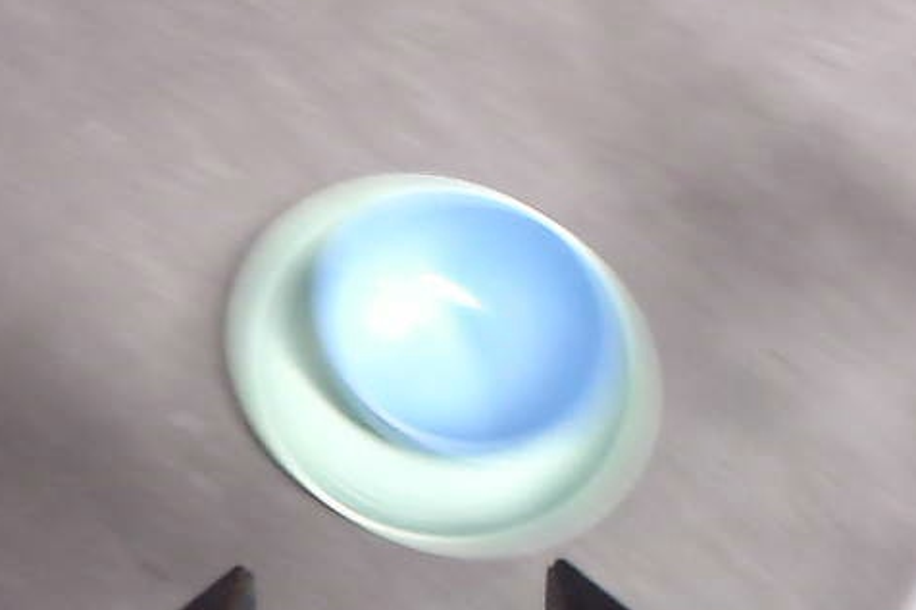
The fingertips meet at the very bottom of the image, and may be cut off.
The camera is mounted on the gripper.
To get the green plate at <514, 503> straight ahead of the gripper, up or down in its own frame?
down
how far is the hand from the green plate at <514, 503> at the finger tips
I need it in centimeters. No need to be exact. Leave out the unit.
30
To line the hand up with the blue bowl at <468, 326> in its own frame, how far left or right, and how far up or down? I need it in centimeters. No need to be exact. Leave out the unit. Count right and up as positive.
3, -6
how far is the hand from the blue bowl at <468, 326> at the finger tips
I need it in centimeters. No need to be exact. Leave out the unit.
33
